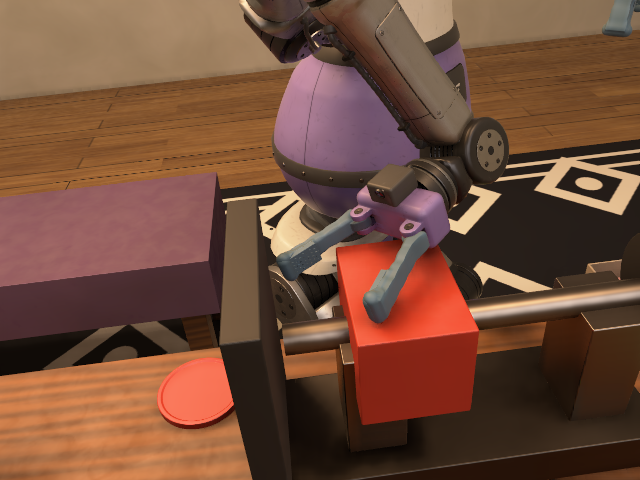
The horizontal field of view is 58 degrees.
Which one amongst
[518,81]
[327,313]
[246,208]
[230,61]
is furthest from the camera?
[230,61]

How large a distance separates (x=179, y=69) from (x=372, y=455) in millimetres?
3776

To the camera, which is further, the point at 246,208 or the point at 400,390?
the point at 246,208

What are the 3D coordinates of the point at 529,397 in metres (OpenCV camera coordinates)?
(0.228, 0.171, 0.624)

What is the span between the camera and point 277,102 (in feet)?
11.50

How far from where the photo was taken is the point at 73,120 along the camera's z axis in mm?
3522

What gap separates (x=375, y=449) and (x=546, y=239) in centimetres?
173.6

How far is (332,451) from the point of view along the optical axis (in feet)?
1.93

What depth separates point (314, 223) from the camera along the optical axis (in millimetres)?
1244

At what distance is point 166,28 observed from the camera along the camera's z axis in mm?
3784

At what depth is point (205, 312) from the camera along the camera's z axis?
1393 mm

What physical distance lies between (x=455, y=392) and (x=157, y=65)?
3.86m

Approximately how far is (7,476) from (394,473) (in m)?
0.44

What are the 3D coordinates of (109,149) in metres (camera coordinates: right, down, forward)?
(-1.145, -0.492, 3.125)

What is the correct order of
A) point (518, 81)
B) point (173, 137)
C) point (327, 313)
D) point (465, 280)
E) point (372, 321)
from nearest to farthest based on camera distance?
point (372, 321)
point (327, 313)
point (465, 280)
point (173, 137)
point (518, 81)

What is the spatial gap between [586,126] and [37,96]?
347.4cm

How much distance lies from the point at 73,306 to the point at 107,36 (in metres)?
2.97

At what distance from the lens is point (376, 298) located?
0.46 meters

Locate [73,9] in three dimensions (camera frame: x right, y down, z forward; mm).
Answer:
(-1571, -1469, 3661)

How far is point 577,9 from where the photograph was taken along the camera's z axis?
399.6cm

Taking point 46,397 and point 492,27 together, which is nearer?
point 46,397

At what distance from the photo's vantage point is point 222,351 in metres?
0.41

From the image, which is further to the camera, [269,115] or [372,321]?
[269,115]
